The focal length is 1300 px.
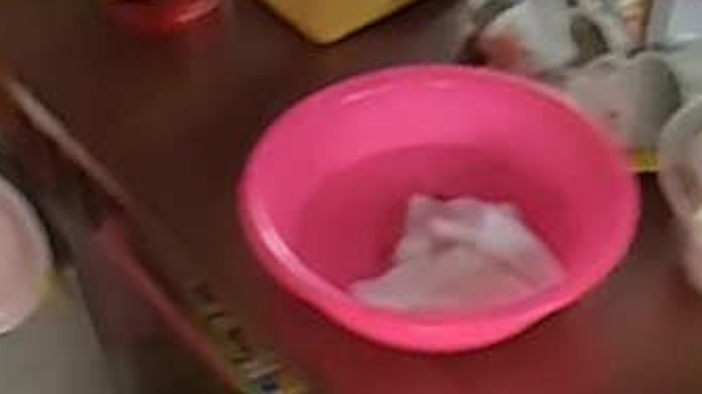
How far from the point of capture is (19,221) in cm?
150.5

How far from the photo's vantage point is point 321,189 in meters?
1.18

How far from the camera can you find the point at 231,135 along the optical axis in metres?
1.49

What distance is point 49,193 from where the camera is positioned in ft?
4.87

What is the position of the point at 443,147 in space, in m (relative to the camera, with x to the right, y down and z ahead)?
(0.083, -0.044, 1.190)

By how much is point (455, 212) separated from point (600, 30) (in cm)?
27.7

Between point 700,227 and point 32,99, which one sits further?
point 32,99

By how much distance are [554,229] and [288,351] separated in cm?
29.3

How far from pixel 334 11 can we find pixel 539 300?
52.5 centimetres

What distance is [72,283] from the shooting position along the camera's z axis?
57.68 inches

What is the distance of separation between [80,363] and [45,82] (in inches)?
14.22

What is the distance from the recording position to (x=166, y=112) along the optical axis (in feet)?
4.84

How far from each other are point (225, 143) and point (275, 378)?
1.265 ft

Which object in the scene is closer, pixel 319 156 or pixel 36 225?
pixel 319 156

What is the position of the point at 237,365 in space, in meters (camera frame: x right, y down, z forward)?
(-0.108, 0.161, 1.229)

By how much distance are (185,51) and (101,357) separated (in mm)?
403

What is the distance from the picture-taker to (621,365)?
1.19m

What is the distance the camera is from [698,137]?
1160 millimetres

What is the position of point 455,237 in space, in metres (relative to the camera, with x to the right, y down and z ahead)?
(0.087, 0.035, 1.100)

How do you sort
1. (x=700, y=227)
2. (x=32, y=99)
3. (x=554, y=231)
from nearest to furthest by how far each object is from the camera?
(x=700, y=227)
(x=554, y=231)
(x=32, y=99)

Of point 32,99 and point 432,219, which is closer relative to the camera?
point 432,219

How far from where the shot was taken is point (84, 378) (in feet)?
5.23

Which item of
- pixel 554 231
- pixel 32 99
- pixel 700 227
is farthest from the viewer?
pixel 32 99
